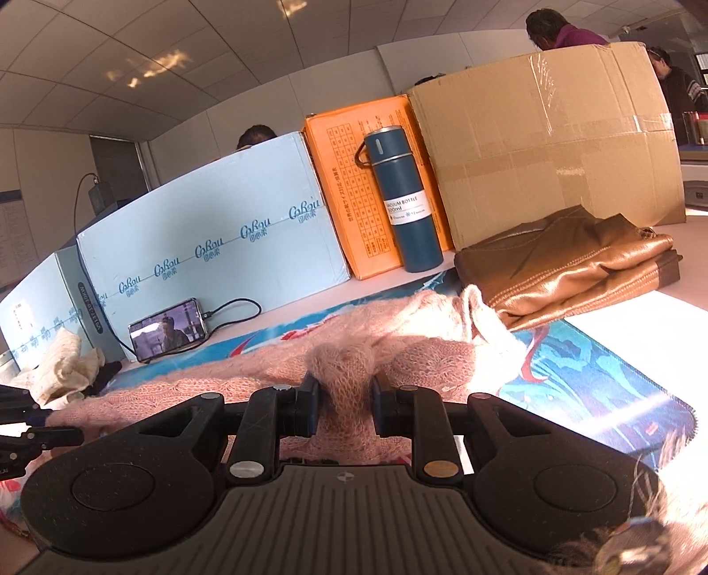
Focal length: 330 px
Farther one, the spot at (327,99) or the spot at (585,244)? The spot at (327,99).
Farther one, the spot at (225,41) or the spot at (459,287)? The spot at (225,41).
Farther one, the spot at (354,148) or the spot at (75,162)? The spot at (75,162).
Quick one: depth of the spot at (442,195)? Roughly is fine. 485 mm.
